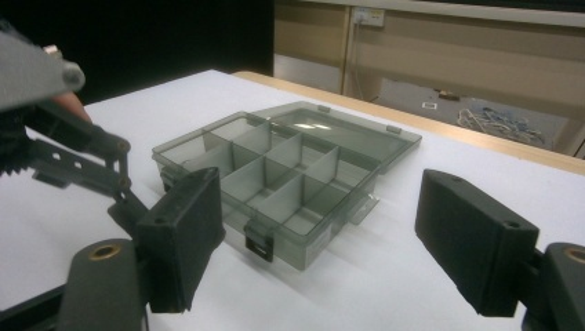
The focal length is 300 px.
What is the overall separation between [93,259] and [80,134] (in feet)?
0.424

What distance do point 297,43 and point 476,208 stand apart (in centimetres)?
199.1

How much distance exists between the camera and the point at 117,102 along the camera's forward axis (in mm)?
511

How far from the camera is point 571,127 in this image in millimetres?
1483

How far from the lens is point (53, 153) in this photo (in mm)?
153

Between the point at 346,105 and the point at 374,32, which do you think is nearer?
the point at 346,105

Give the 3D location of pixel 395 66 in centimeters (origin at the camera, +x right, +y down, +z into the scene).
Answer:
(56.7, -54.1, 164.1)

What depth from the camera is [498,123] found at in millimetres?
1953

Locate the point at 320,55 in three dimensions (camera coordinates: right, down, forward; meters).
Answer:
(0.179, -0.679, 1.855)

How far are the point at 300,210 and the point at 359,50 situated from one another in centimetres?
162.5

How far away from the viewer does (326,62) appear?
186.0 centimetres

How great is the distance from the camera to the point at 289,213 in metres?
0.281

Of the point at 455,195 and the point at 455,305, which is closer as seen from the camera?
the point at 455,195

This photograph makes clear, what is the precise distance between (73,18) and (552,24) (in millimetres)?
1649

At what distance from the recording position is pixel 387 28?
1559 mm

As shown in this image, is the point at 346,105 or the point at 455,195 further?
the point at 346,105

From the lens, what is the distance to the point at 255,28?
130.8cm
